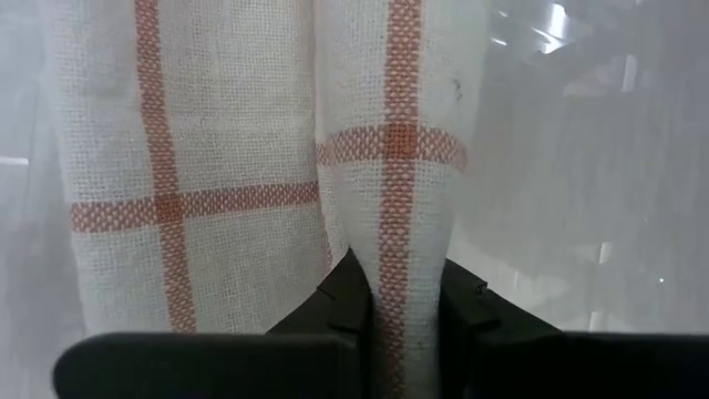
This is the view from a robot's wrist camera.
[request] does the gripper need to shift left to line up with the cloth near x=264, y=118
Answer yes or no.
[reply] Yes.
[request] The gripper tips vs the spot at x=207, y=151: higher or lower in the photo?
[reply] Lower.
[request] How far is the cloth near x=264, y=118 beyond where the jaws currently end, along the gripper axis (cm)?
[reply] 1.5 cm.
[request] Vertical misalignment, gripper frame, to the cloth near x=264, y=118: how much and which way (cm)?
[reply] 4.3 cm up.
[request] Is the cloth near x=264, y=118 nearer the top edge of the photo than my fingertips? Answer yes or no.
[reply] Yes.
